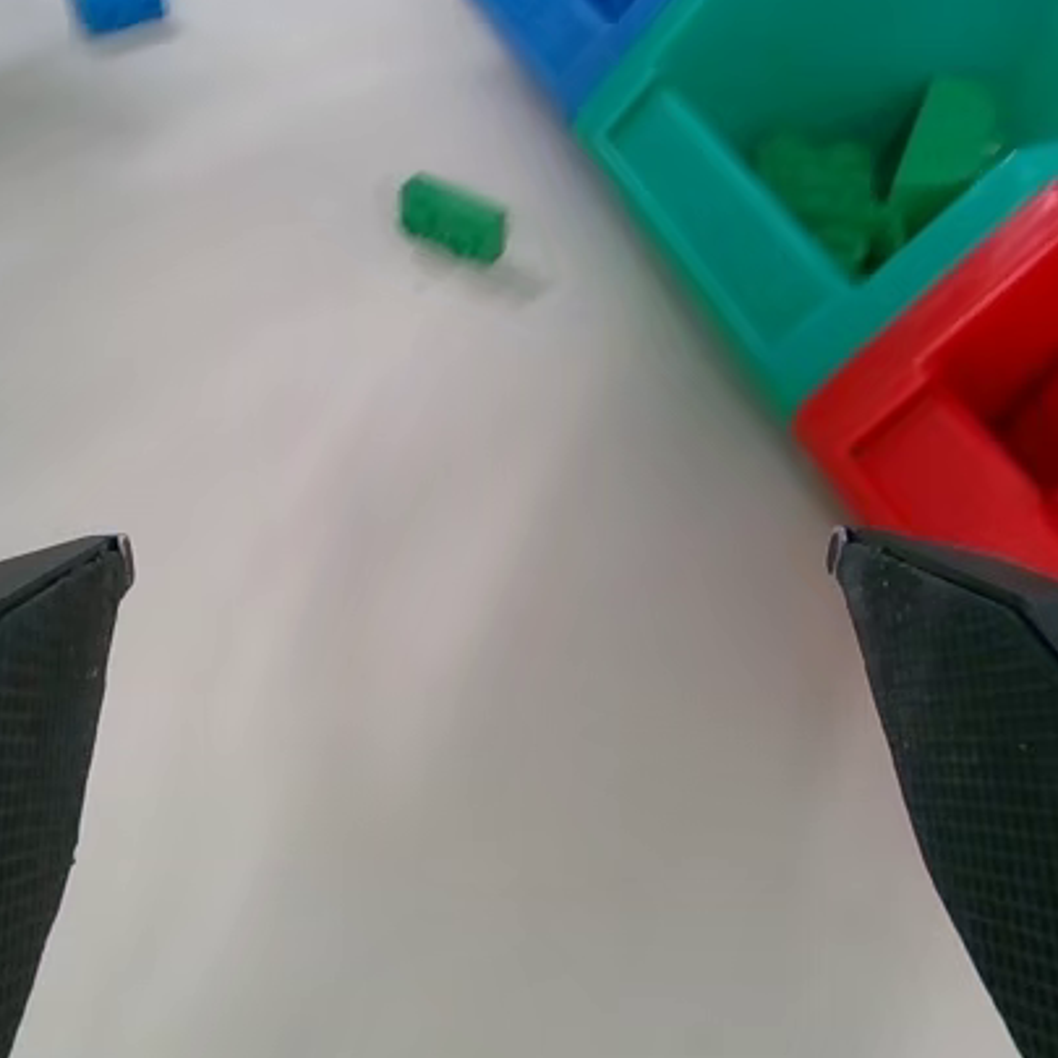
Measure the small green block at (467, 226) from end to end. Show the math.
True size ≈ 3.4 cm
Edges: (401, 195), (505, 244)
Size in pixels = √((505 − 401)² + (244 − 195)²) = 115 px
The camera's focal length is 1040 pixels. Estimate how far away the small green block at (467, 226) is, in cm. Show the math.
Depth = focal length × true size / size in pixels = 1040 × 3.4 / 115 = 30.7 cm
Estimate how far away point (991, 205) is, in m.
0.20
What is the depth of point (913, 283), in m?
0.20
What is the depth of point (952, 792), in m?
0.08
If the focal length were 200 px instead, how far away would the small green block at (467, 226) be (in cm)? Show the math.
Depth = focal length × true size / size in pixels = 200 × 3.4 / 115 = 5.9 cm
